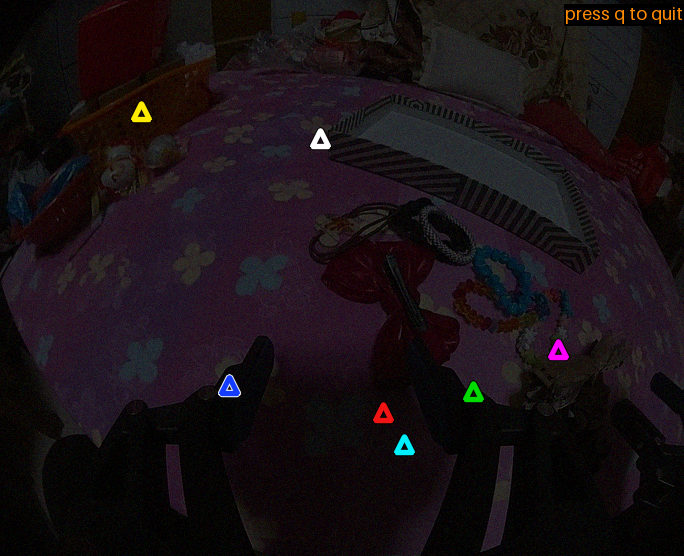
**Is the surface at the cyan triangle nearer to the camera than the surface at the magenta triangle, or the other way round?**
The surface at the cyan triangle

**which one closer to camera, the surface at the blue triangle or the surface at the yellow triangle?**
The surface at the blue triangle

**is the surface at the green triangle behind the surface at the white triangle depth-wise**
No

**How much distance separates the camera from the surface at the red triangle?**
135 mm

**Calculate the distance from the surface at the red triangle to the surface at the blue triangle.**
93 mm

